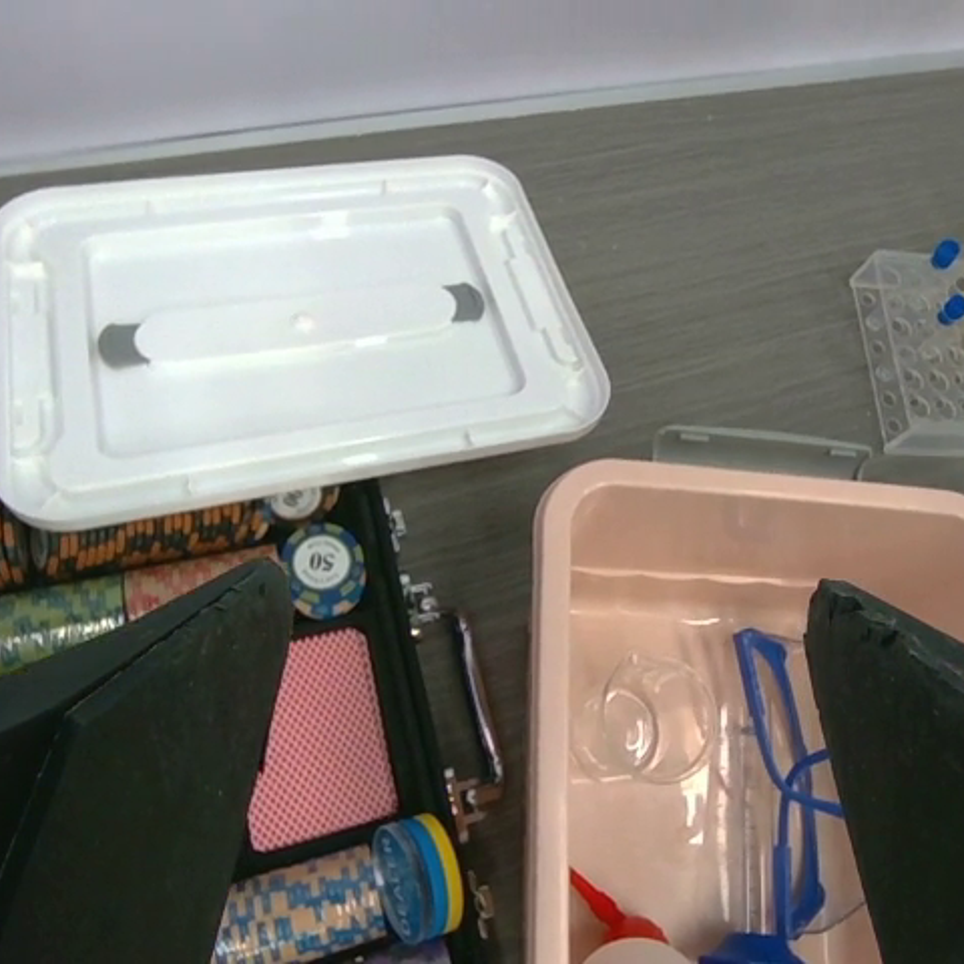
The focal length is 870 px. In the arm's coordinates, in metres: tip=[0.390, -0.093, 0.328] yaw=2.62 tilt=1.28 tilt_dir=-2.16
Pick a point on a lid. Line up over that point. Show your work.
Lid: pixel (278, 330)
Spot straight below the gripper: (421, 754)
Gap right in the picture ≈ -0.090 m
Gap up in the picture ≈ 0.217 m
Picture right, in the arm's axes = (cos(yaw), sin(yaw)) = (cos(2.62), sin(2.62)) = (-0.867, 0.498)
Picture up, in the arm's axes = (-sin(yaw), cos(yaw)) = (-0.498, -0.867)
Move = gap right × picture right + gap up × picture up = -0.090 × (-0.867, 0.498) + 0.217 × (-0.498, -0.867) = (-0.030, -0.233) m
Goal = tip + move = (0.390, -0.093) + (-0.030, -0.233) = (0.360, -0.326) m
Distance to move = √((-0.030)² + (-0.233)²) = 0.235 m
Lined up to begin with (within 0.02 m)? 0.235 ≥ 0.02, so no
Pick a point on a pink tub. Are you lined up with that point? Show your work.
Pink tub: pixel (685, 553)
Spot straight below the gripper: (421, 754)
Gap right in the picture ≈ 0.119 m
Gap up in the picture ≈ 0.092 m
Picture right, in the arm's axes = (cos(yaw), sin(yaw)) = (cos(2.62), sin(2.62)) = (-0.867, 0.498)
Picture up, in the arm's axes = (-sin(yaw), cos(yaw)) = (-0.498, -0.867)
Move = gap right × picture right + gap up × picture up = 0.119 × (-0.867, 0.498) + 0.092 × (-0.498, -0.867) = (-0.149, -0.021) m
Goal = tip + move = (0.390, -0.093) + (-0.149, -0.021) = (0.241, -0.114) m
Distance to move = √((-0.149)² + (-0.021)²) = 0.150 m
Lined up (within 0.02 m)? 0.150 ≥ 0.02, so no
